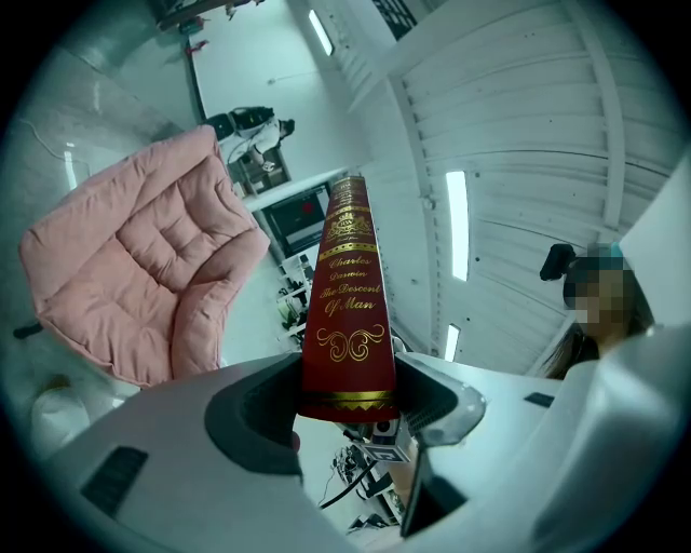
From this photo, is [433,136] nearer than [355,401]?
No

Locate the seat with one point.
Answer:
(141, 259)

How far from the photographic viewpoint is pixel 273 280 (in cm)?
355.4

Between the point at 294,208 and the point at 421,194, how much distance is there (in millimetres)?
3688

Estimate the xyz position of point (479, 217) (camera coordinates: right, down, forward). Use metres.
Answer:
(1.452, -0.610, 1.479)

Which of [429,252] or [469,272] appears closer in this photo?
[469,272]

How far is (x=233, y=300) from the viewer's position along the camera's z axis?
1.942 feet

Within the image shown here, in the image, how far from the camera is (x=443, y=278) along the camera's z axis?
248.6cm

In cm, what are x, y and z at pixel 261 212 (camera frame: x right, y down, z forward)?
(-245.0, -170.0, 412.9)

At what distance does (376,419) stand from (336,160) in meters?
3.188

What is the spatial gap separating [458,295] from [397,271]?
169.0 cm

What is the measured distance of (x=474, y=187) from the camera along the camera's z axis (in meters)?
1.369

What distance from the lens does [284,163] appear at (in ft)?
7.151

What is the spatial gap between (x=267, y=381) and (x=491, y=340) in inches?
117.02

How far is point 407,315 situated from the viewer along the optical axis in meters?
4.355

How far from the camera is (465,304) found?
7.210ft

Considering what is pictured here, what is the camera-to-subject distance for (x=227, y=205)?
566 millimetres

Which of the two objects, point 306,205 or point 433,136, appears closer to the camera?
point 433,136
